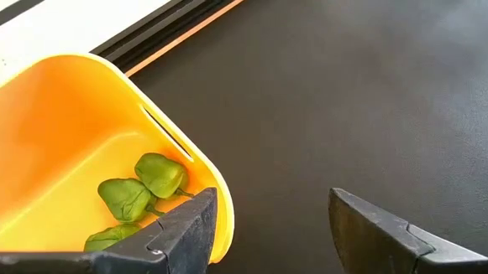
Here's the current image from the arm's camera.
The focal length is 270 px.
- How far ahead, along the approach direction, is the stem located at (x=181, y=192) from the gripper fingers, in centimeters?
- Approx. 7.5 cm
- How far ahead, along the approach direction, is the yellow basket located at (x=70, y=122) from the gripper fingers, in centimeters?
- Approx. 8.7 cm
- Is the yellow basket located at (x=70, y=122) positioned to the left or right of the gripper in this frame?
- Left
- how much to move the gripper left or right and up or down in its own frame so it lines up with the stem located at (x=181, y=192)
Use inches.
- Left: 2.3 in, down: 1.4 in
